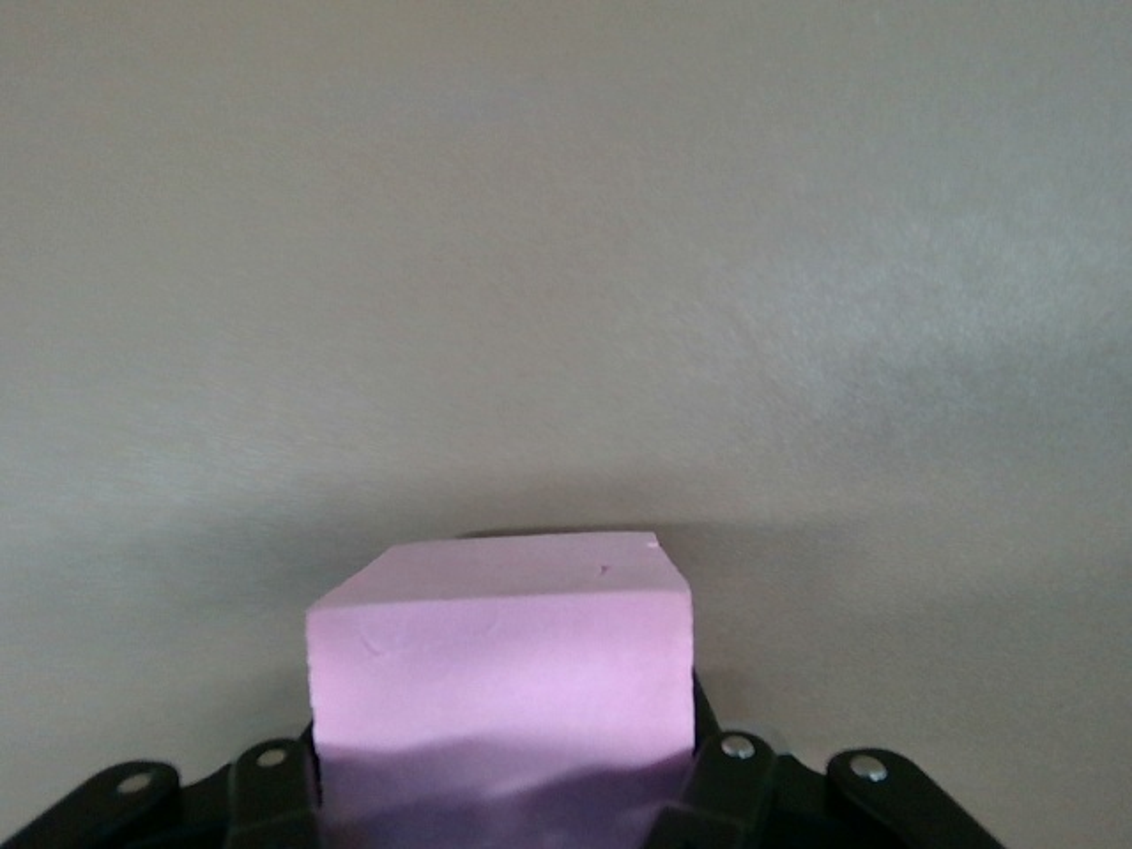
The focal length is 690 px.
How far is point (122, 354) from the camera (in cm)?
19.4
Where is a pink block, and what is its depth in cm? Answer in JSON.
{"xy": [501, 681], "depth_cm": 10.9}
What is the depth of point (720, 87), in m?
0.179
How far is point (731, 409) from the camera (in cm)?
17.9
